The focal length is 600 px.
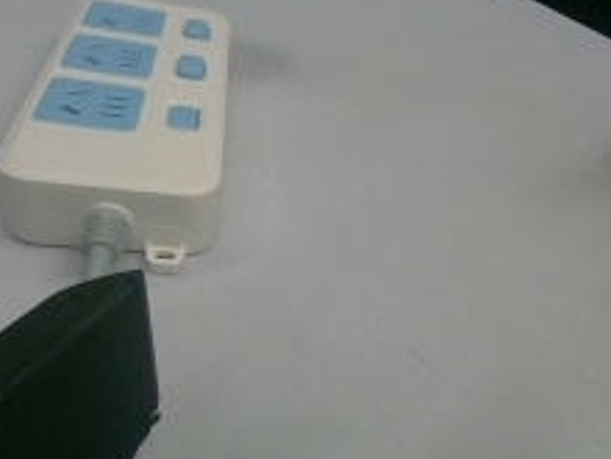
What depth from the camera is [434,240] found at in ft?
0.847

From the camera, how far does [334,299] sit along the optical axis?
0.720ft

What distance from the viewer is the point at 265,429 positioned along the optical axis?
173mm

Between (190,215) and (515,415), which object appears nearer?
(515,415)

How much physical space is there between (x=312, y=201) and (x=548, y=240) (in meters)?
0.114

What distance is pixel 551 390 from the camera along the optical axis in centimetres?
20.1

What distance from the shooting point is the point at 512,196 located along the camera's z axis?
0.977 feet

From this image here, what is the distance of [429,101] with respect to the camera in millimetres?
366

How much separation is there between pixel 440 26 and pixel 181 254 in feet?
1.152

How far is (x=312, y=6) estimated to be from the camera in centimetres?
45.3

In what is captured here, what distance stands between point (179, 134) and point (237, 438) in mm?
116

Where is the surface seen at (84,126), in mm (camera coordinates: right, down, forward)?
(-77, -36, 227)

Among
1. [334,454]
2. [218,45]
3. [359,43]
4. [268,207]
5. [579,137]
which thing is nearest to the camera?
[334,454]

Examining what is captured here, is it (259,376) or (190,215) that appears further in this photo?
(190,215)

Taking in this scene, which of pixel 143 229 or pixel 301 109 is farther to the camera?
pixel 301 109

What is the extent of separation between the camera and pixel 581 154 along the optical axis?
352 mm

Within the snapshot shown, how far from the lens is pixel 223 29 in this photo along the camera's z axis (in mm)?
316

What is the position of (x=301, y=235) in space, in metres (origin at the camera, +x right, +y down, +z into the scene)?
(-0.001, 0.002, 0.245)

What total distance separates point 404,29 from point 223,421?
36.4cm

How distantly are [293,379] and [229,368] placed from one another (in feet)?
0.065

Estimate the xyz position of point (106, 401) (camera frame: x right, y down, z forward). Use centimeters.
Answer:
(-2.5, 2.2, 7.9)

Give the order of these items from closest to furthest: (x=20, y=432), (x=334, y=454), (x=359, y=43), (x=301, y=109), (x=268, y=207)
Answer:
1. (x=20, y=432)
2. (x=334, y=454)
3. (x=268, y=207)
4. (x=301, y=109)
5. (x=359, y=43)

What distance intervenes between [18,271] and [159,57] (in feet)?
0.387
